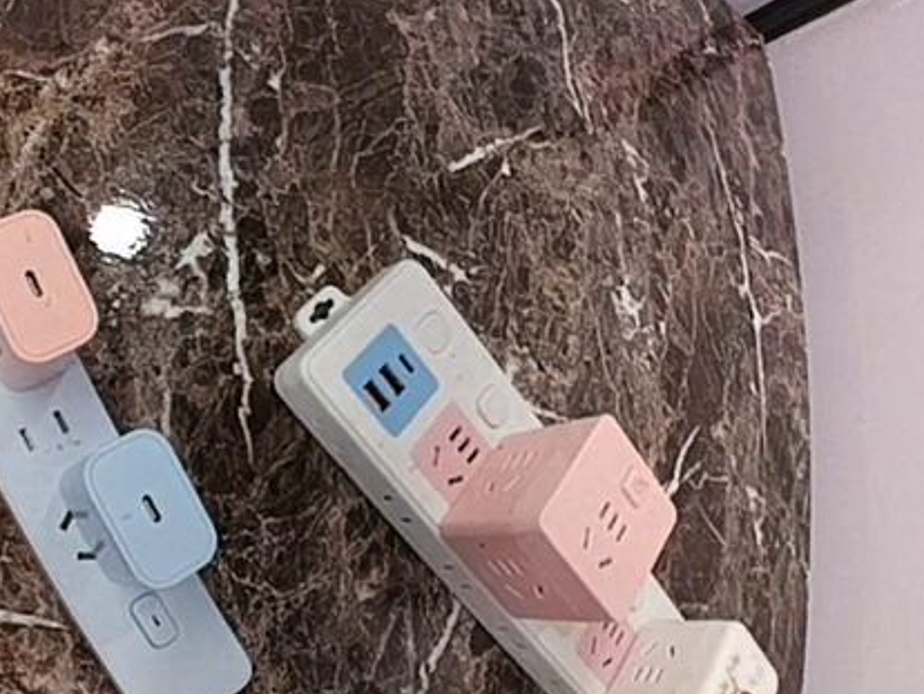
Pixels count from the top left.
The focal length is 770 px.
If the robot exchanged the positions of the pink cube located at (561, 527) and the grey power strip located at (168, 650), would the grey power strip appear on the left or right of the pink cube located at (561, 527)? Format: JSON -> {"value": "right"}
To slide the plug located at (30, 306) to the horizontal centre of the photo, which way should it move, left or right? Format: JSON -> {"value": "right"}
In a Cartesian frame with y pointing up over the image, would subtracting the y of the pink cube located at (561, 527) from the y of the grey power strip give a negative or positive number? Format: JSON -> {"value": "negative"}
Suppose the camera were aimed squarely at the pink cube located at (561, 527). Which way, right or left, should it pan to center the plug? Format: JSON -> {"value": "left"}
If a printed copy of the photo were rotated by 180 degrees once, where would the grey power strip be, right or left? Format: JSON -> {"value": "right"}
